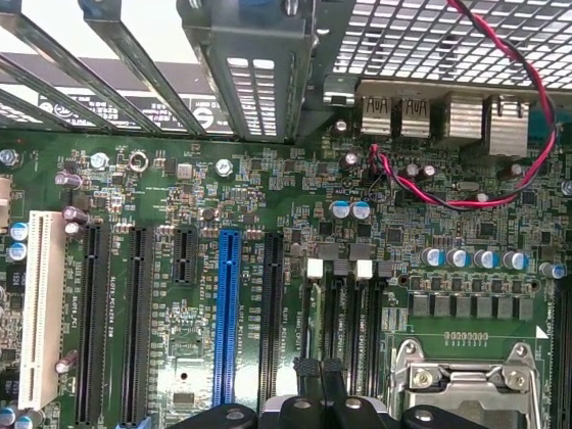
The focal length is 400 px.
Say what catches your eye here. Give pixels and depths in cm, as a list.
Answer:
- motherboard (178, 176): 19.5 cm

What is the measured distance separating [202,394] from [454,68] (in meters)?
0.179

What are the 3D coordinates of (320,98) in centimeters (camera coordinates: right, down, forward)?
(1.5, -5.1, 17.7)

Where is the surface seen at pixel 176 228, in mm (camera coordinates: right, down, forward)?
(-52, 7, 192)

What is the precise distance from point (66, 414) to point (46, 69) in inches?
6.17

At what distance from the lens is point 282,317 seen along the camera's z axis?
192 millimetres

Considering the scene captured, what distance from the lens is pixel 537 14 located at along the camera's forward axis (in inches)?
4.26

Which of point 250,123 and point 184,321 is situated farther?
point 184,321

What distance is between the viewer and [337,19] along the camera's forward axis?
4.60 inches

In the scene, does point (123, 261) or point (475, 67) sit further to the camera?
point (123, 261)

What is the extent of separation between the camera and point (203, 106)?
147mm

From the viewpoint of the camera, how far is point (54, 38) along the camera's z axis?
0.099 meters

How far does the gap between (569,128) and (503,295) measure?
8.9cm

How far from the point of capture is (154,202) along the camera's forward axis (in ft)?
0.636

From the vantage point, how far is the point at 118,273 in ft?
0.630

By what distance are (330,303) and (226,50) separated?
13.1 centimetres

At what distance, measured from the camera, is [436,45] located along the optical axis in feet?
0.428
